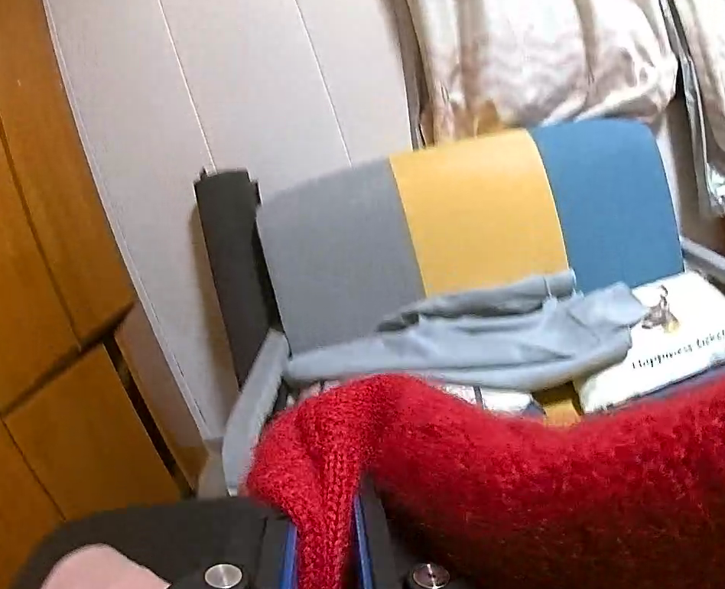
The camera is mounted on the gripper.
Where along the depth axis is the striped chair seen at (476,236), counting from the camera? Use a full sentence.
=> The striped chair seen at (476,236) lies at roughly 113.9 centimetres from the camera.
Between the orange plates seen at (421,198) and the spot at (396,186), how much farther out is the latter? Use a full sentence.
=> I can't tell, because I don't see any orange plates.
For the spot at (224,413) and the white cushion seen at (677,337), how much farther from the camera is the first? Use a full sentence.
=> From the camera, the spot at (224,413) is more distant than the white cushion seen at (677,337) by 77.1 centimetres.
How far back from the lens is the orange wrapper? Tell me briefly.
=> I can't see the orange wrapper here.
